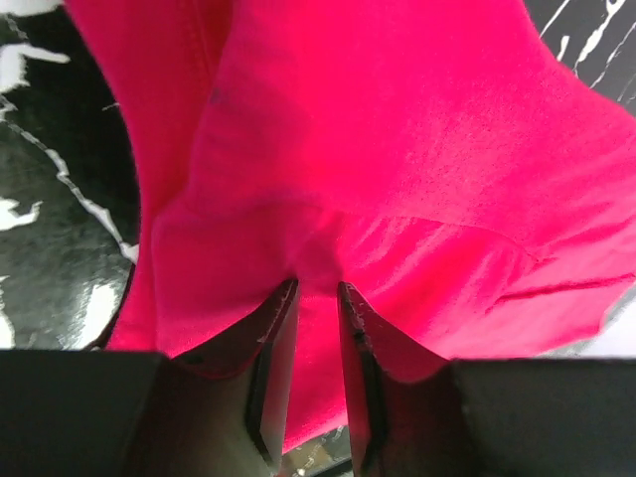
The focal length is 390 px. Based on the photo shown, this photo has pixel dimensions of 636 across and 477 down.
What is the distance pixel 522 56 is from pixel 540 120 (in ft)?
0.128

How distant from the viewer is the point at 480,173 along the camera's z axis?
16.4 centimetres

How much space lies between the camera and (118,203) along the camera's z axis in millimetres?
97

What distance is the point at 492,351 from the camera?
355 millimetres

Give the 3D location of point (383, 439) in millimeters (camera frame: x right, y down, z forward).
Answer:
(11, 33, 64)

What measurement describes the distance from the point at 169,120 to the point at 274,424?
0.081 m

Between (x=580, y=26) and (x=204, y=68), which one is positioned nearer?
(x=204, y=68)

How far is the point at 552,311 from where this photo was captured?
0.372 m

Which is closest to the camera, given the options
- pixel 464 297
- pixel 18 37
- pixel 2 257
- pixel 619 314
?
pixel 18 37

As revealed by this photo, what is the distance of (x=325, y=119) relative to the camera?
0.109 m

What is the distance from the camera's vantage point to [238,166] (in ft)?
0.340

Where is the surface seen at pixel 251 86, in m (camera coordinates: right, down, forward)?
(-0.016, -0.038, 0.094)

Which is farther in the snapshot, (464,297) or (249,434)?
(464,297)

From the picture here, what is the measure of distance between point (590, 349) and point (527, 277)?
665mm

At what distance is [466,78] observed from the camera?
127 mm

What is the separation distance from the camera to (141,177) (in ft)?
0.313

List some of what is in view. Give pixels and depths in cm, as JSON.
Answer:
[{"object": "magenta cloth", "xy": [397, 149], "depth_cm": 13.0}]

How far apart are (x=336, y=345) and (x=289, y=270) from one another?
5.2 cm
